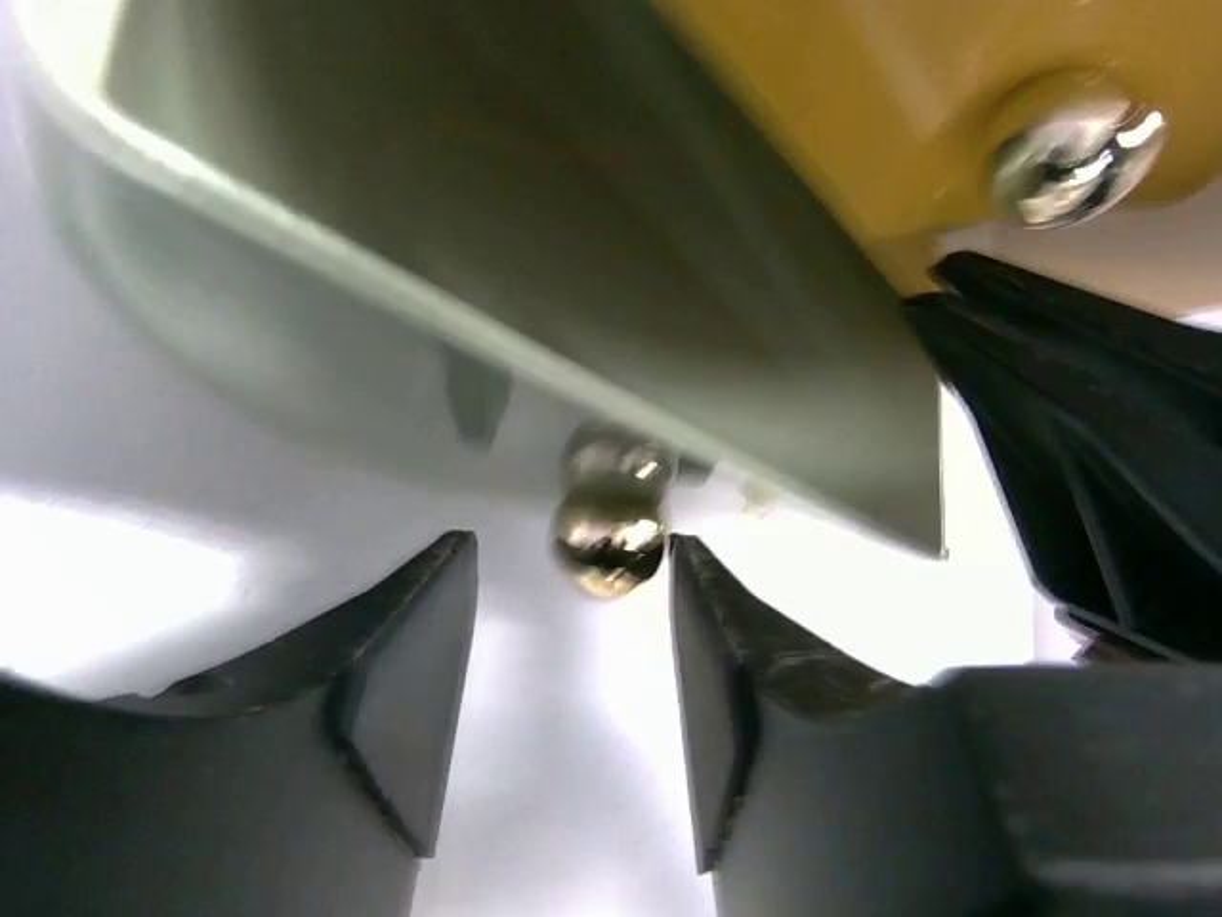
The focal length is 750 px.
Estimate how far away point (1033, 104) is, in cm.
10.8
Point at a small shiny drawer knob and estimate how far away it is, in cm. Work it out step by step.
Position in the image: (1075, 163)
Endpoints: (1052, 112), (1109, 208)
Apparent size = sqrt((1109 - 1052)^2 + (208 - 112)^2) = 112 px
Real size ≈ 1.7 cm
Distance = focal length * real size / apparent size = 750 * 1.7 / 112 = 11.4 cm
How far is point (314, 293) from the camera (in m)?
0.16
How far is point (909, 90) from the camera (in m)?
0.11
